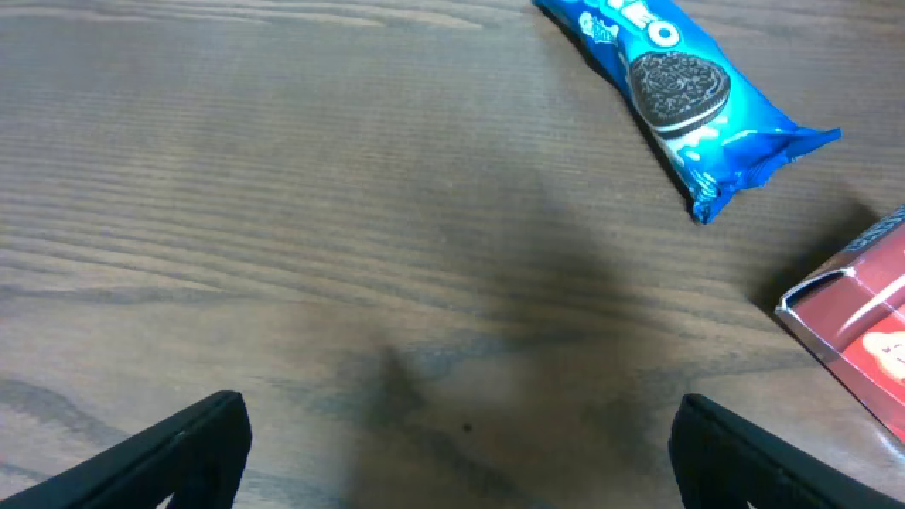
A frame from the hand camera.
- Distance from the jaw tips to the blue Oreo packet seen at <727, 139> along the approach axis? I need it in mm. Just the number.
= 113
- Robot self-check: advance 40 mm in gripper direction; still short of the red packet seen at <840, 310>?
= yes
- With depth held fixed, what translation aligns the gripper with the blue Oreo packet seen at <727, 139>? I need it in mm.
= 109 right and 34 up
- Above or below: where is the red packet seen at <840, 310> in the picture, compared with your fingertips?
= above
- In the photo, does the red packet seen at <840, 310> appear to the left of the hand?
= no
